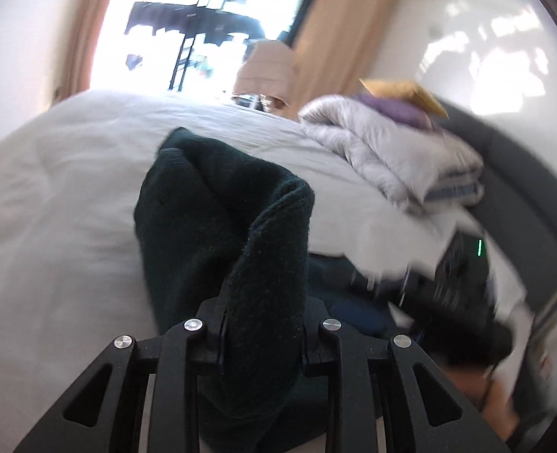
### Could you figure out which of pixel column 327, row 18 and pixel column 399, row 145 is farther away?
pixel column 327, row 18

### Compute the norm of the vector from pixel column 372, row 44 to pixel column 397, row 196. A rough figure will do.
206 cm

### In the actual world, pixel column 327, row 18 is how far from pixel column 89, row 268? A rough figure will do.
240 cm

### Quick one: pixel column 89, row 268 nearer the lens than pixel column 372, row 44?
yep

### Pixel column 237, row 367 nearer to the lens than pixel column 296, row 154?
yep

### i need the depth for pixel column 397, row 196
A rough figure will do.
80 cm

